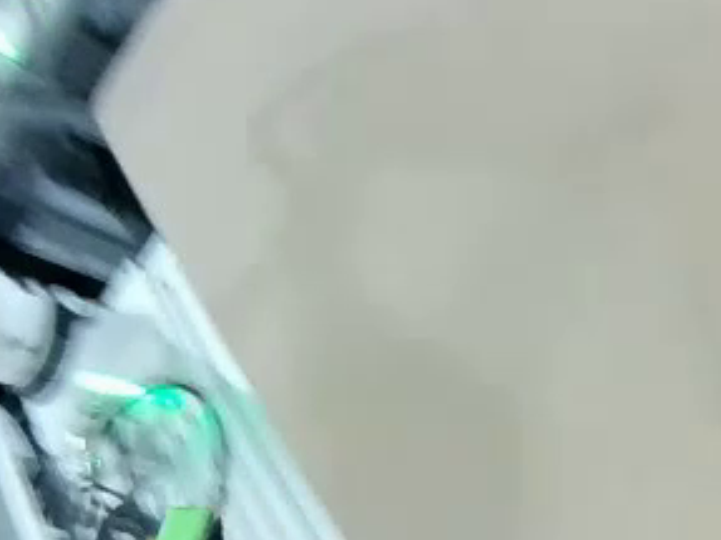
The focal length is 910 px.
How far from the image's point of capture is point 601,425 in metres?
0.47

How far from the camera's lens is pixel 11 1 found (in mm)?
2073

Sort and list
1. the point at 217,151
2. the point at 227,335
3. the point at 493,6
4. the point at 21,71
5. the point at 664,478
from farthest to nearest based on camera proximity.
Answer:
the point at 21,71 > the point at 217,151 > the point at 227,335 > the point at 493,6 > the point at 664,478

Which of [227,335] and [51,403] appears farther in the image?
[51,403]

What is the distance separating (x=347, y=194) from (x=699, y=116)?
0.28 meters

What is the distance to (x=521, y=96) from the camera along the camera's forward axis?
1.923 feet

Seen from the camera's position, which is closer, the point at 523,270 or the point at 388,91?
the point at 523,270

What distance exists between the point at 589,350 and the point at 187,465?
56.6 centimetres

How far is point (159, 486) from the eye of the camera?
958mm

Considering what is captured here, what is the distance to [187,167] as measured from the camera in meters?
0.86

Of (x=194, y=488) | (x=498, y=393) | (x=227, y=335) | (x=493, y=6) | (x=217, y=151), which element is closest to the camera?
(x=498, y=393)

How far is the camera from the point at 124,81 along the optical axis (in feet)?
3.40

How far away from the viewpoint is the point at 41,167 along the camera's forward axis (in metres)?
2.25

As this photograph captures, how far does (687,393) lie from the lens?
0.44 m

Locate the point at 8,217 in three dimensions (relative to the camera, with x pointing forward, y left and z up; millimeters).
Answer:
(2121, 862, 129)

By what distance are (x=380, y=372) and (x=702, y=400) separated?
0.23 meters

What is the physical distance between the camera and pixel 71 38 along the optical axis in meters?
1.94

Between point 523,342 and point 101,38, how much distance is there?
5.628 feet

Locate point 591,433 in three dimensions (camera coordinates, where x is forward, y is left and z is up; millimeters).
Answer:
(470, -122, -87)

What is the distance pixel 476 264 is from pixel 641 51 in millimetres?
168

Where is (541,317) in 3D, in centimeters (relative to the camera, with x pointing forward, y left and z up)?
(51.8, -10.4, -2.7)

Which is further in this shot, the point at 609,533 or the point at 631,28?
the point at 631,28

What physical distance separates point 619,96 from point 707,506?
9.89 inches
